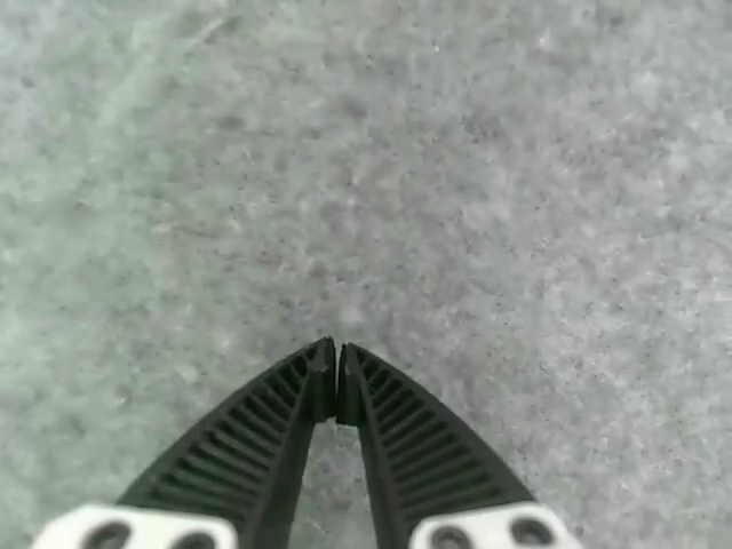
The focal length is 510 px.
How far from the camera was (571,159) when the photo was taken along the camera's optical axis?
14.7 cm

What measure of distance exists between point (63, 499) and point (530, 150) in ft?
0.492

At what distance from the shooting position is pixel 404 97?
14.4 centimetres

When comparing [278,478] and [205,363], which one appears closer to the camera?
[278,478]

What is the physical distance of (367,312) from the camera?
0.136 metres

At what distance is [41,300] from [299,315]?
0.063 m

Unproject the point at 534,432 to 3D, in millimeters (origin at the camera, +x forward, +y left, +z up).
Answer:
(138, -42, -42)

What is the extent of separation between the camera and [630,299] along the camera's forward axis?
14.5 cm

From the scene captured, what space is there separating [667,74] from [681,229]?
0.047m

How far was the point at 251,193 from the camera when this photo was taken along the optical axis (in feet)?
0.447

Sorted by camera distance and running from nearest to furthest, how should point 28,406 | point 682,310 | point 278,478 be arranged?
1. point 278,478
2. point 28,406
3. point 682,310

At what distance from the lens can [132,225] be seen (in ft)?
0.433

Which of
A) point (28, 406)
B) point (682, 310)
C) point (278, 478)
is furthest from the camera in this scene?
point (682, 310)

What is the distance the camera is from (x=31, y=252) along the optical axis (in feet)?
0.423

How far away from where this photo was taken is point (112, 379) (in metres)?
0.128

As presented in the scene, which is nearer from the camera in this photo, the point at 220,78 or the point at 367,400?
the point at 367,400

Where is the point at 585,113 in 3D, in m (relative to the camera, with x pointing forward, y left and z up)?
(0.149, -0.060, 0.047)

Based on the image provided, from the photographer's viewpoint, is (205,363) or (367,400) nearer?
(367,400)

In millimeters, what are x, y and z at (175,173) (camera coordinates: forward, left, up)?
(135, 52, 26)

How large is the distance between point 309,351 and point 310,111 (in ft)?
0.216

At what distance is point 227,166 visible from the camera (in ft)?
0.447

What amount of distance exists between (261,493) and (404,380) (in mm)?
39

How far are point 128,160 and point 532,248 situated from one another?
11.0 cm
